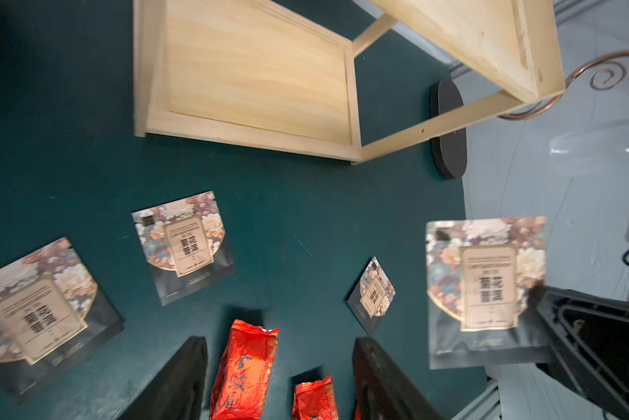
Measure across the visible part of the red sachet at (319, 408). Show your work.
Actual size ≈ 5.5 cm
Endpoints: (292, 412), (336, 407)
Size in pixels = sqrt((336 - 292)^2 + (412 - 407)^2) = 44 px
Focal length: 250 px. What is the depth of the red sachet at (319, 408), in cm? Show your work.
Distance = focal length * actual size / size in pixels = 250 * 5.5 / 44 = 31.2 cm
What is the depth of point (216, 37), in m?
0.268
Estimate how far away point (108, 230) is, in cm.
21.8
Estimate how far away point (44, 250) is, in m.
0.194
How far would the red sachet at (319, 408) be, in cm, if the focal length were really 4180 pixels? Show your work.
Distance = focal length * actual size / size in pixels = 4180 * 5.5 / 44 = 522.5 cm
